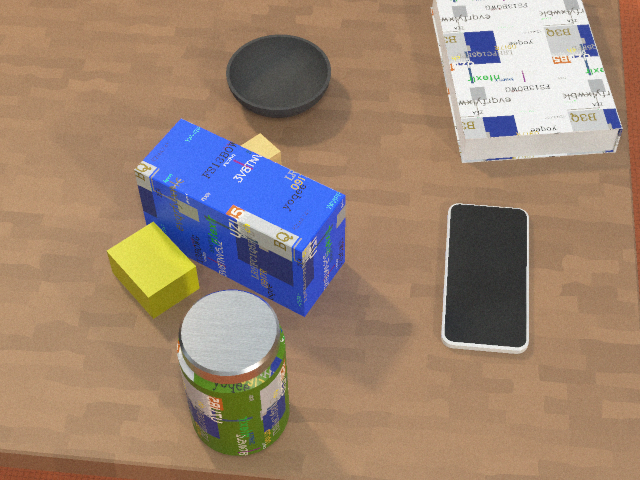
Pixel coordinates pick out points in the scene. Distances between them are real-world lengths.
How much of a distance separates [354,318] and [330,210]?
10.1cm

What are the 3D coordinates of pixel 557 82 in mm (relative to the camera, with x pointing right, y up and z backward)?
(213, 142, -1022)

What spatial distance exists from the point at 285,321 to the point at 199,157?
0.485 feet

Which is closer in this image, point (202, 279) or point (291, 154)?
point (202, 279)

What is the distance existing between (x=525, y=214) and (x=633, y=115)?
130.8 cm

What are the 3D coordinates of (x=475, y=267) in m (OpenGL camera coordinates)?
(0.128, -0.023, -0.933)

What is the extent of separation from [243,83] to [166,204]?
0.199 meters

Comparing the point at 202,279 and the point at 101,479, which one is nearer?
the point at 202,279

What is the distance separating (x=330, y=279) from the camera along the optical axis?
932 mm

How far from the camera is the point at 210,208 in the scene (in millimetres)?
870

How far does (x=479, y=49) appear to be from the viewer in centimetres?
104.8

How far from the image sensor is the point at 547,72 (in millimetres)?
1030

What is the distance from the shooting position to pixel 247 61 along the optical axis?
1063 mm

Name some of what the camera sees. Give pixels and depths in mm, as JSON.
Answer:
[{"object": "phone", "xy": [486, 279], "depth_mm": 926}, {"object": "jar", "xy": [234, 371], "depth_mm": 748}]

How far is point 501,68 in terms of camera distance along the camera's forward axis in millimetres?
1033

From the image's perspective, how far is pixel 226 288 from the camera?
3.061ft

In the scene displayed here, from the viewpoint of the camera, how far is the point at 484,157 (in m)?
1.009

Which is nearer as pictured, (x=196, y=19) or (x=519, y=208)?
(x=519, y=208)
